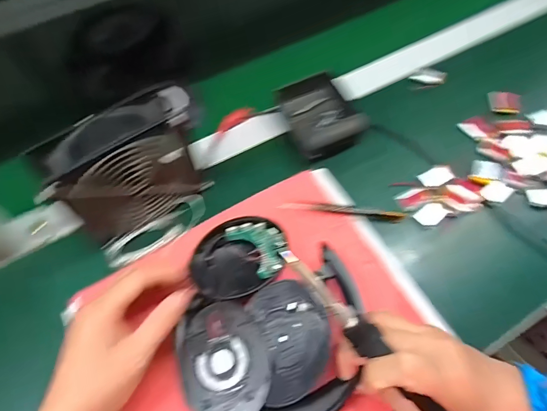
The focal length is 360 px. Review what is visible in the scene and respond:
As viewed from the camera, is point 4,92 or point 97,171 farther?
point 4,92

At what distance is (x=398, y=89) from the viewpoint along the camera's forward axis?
0.460 m

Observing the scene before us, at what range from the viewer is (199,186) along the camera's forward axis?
1.199 feet

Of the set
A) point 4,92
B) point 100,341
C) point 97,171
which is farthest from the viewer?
point 4,92

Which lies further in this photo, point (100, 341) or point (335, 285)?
point (335, 285)

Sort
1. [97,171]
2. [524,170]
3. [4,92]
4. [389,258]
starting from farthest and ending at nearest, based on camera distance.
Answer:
[4,92] → [524,170] → [389,258] → [97,171]

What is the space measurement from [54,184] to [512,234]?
16.73 inches

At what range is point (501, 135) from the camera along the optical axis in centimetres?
40.7

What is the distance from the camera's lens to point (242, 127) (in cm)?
41.9

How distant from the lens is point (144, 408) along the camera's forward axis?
29.2 cm

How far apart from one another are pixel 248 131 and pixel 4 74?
0.571 m

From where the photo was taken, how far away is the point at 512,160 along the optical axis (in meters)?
0.400

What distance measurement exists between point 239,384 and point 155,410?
0.282ft

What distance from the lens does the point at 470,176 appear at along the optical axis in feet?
1.293

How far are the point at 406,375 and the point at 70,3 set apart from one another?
0.917 meters

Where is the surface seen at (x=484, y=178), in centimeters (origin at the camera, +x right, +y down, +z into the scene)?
(22.5, -2.9, 38.5)

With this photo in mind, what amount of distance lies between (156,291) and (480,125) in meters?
0.396

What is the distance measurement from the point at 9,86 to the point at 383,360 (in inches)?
32.01

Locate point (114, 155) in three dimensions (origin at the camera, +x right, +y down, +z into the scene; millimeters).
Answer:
(-123, -39, 279)

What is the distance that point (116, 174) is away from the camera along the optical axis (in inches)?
11.32

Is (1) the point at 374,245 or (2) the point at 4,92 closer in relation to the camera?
(1) the point at 374,245

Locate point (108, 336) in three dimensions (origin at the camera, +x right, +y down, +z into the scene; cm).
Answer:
(-11.5, 9.1, 25.0)

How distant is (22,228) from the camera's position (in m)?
0.359
